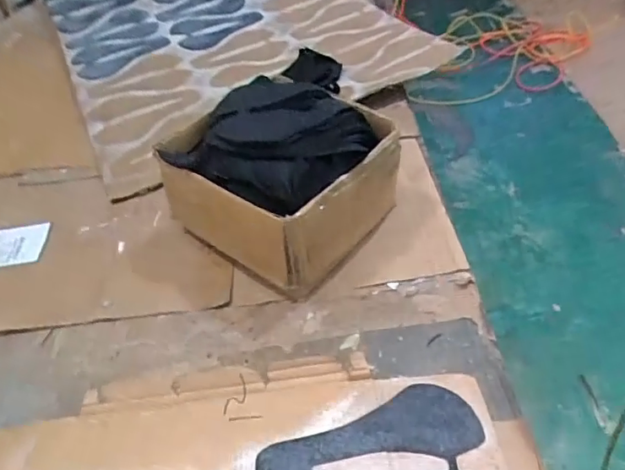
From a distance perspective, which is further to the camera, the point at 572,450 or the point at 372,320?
the point at 572,450

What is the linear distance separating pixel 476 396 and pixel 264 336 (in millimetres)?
290

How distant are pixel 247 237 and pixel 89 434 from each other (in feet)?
1.029

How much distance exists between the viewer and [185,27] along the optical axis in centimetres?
162.1

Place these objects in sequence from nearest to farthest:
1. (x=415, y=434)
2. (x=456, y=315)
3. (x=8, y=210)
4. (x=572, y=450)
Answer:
(x=415, y=434)
(x=456, y=315)
(x=8, y=210)
(x=572, y=450)

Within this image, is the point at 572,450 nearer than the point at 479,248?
Yes

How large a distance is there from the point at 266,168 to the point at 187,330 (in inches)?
10.32

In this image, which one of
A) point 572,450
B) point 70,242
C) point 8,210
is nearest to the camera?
point 70,242

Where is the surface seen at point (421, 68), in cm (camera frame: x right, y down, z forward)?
(24.3, -37.3, 118.8)

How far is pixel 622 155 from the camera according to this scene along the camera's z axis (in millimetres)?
2112

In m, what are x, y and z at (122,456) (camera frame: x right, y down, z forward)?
(-0.215, 0.249, 0.598)

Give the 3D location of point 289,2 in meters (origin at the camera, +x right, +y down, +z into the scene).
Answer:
(-0.070, -0.698, 1.592)

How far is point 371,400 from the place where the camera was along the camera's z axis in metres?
0.618

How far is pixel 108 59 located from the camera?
140.6cm

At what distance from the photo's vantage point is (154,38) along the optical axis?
58.86 inches

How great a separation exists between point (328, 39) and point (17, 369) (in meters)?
1.044

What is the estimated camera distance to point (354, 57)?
50.34 inches

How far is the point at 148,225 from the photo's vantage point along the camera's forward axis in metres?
0.952

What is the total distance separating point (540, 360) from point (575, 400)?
0.128m

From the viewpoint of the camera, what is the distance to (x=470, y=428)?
583 mm

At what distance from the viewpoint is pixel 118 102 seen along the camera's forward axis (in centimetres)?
126.8

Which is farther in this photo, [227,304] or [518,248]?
[518,248]

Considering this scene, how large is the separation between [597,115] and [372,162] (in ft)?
6.642
